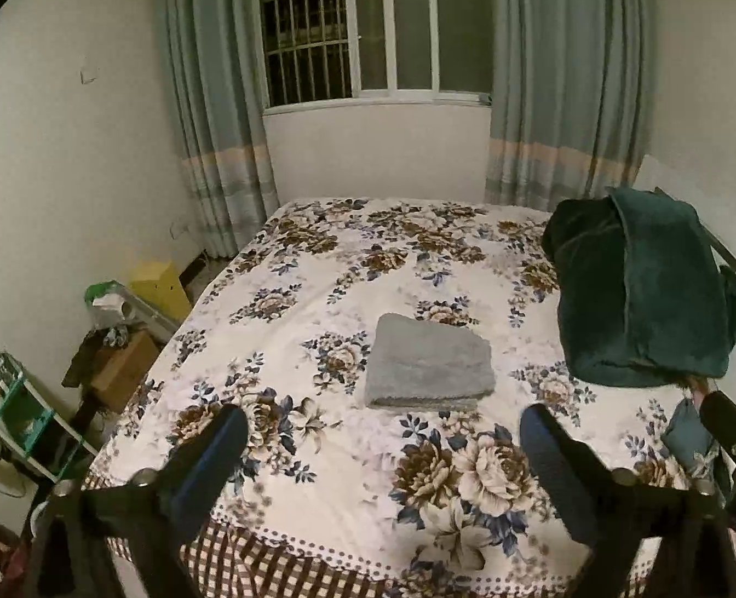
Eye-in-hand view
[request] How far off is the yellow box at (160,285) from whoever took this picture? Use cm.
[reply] approximately 156.8 centimetres
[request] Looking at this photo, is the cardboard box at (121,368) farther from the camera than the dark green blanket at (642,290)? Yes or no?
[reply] yes
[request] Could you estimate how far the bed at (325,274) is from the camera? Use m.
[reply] approximately 1.206 metres
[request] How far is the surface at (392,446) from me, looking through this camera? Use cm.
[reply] approximately 68.4 centimetres
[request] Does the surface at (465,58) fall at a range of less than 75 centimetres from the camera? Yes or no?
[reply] no
